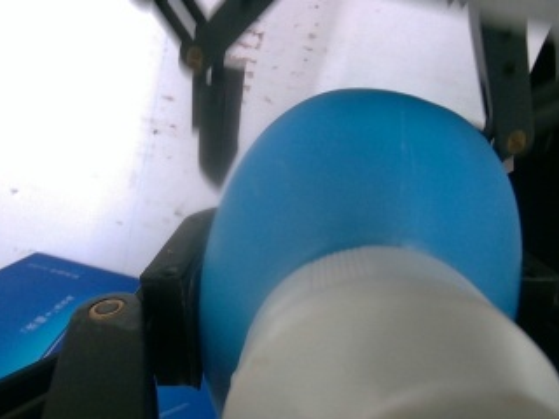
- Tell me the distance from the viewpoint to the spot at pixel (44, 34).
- 12.9 inches
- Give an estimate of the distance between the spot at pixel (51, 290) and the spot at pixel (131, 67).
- 7.9 inches
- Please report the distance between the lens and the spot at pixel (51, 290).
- 12.7 inches
